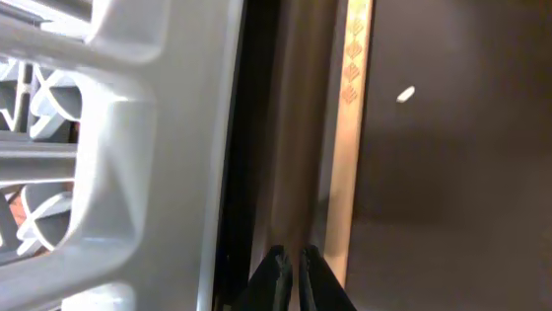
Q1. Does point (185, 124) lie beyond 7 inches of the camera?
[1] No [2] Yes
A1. [1] No

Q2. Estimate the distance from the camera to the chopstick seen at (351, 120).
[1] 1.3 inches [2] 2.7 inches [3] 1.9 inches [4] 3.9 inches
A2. [4] 3.9 inches

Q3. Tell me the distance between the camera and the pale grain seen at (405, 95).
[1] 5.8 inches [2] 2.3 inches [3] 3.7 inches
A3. [3] 3.7 inches

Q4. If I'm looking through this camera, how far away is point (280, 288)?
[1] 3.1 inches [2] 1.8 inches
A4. [1] 3.1 inches

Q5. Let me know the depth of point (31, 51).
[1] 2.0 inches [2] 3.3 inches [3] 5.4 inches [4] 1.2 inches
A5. [1] 2.0 inches

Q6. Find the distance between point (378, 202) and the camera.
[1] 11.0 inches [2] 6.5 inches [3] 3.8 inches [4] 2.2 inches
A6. [3] 3.8 inches

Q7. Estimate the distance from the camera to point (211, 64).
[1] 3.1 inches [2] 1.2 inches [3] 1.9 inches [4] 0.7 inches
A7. [1] 3.1 inches

